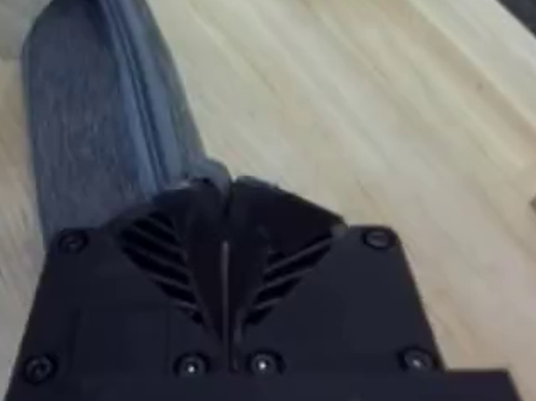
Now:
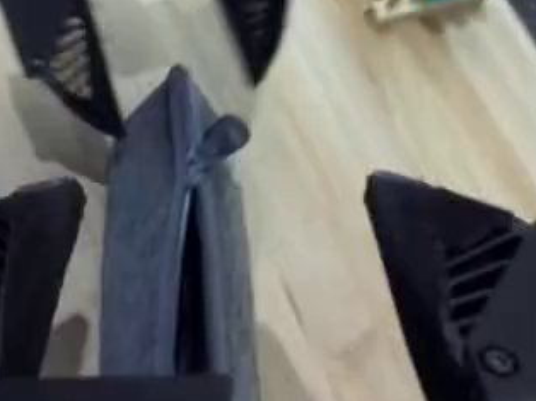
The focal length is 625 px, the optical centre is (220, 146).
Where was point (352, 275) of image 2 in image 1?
[310, 159]
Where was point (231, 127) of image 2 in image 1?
moved
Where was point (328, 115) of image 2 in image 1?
[251, 15]
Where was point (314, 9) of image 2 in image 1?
out of view
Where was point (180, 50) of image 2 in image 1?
out of view
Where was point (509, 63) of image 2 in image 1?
out of view
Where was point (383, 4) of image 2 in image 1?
out of view
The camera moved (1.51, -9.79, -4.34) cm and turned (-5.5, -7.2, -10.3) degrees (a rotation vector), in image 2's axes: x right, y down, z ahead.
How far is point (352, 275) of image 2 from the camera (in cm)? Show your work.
Same point in image 1: (310, 159)
Lens distortion: small
With the camera's turn undone = (310, 159) rotated by (5.5, 7.2, 10.3) degrees = (393, 122)
Disparity in y = 122 - 275 = -153 px
Pixels from centre = 122 - 146 = -24 px
Depth = (focal length × move down - pixels from centre × move ahead) / disparity = (625 × (-9.79) - (-24) × (-4.34)) / (-153) = (-6118.75 - 104.16) / (-153) = -6222.91 / (-153) = 40.7 cm
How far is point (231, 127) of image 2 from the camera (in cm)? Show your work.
Same point in image 1: it moved, so can't triangulate
Estimated depth ≈ 29.4 cm
